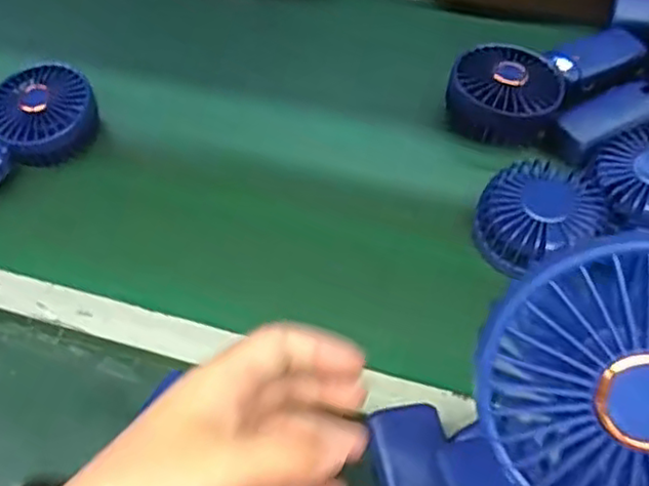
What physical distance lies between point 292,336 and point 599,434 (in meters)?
0.126

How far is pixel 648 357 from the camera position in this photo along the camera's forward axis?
197 millimetres

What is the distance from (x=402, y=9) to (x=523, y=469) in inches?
22.51

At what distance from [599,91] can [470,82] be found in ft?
0.385

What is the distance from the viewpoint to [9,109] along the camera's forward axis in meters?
0.530

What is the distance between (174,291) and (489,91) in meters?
0.381

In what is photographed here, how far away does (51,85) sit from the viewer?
1.728ft

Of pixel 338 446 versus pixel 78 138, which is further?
pixel 78 138

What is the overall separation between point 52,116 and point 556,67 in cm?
41.5

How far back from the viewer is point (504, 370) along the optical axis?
20.7 cm

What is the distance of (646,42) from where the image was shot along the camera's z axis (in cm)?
60.8

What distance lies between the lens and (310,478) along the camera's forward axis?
246 mm

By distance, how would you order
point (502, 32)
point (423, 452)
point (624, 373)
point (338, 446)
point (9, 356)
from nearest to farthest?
point (624, 373) → point (338, 446) → point (423, 452) → point (9, 356) → point (502, 32)

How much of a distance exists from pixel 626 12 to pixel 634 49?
0.146 ft

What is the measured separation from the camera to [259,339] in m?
0.281

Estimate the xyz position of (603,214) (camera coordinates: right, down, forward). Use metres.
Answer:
(0.195, -0.020, 0.499)

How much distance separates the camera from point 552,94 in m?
0.553

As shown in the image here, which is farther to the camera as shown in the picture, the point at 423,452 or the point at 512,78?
the point at 512,78

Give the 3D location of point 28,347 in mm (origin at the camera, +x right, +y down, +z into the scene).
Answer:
(-205, 72, 444)

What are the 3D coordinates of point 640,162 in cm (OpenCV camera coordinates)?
(22.5, -5.8, 51.1)

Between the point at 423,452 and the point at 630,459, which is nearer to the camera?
the point at 630,459

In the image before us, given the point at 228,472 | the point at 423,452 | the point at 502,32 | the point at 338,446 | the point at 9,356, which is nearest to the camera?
the point at 228,472

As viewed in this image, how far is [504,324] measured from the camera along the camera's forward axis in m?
0.204
